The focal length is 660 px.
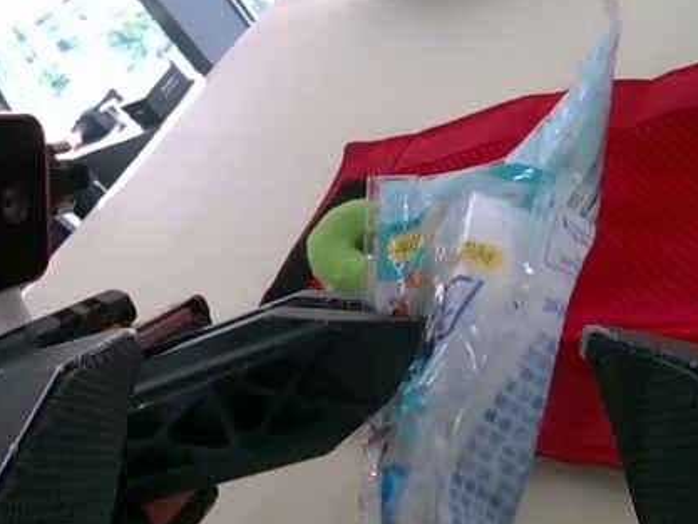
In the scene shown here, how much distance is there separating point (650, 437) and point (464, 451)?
41 millimetres

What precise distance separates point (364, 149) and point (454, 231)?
0.297m

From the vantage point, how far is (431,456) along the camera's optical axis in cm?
12.2

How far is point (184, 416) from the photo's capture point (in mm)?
123

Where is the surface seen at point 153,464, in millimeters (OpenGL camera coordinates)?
(-39, -40, -125)

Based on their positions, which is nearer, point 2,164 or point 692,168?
point 2,164

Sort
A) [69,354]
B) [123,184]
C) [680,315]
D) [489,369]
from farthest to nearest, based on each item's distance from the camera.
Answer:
[123,184], [680,315], [489,369], [69,354]

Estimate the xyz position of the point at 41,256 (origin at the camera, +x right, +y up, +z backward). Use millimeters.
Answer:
(-79, 2, -163)

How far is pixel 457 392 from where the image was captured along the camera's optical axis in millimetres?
123

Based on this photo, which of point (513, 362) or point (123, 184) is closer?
point (513, 362)

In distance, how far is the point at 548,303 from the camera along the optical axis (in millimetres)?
127

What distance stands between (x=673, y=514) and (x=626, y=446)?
0.044ft

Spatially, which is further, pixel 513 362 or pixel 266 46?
pixel 266 46

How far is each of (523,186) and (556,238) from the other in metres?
0.012

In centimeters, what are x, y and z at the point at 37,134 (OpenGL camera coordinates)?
(-7.7, 3.2, -15.8)

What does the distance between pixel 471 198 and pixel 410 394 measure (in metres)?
0.040

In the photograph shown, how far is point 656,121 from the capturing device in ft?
0.930

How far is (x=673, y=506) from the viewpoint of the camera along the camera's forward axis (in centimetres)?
8.2

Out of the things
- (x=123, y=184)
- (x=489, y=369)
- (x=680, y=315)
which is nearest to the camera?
(x=489, y=369)

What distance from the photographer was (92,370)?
79 millimetres

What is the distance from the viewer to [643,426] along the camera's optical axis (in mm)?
89

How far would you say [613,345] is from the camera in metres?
0.097

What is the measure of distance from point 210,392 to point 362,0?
0.553m
